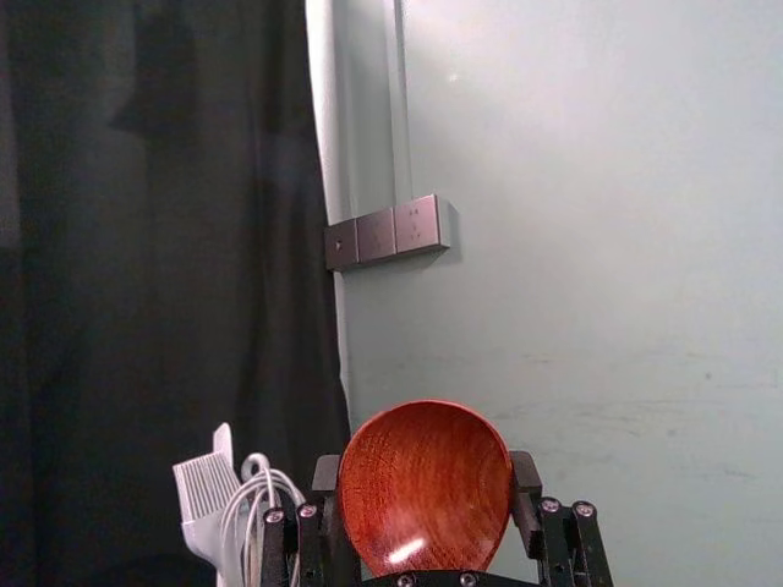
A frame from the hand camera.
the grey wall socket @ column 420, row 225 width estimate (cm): 9.2
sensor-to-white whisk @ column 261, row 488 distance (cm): 25.5
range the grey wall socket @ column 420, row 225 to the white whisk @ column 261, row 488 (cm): 62.1
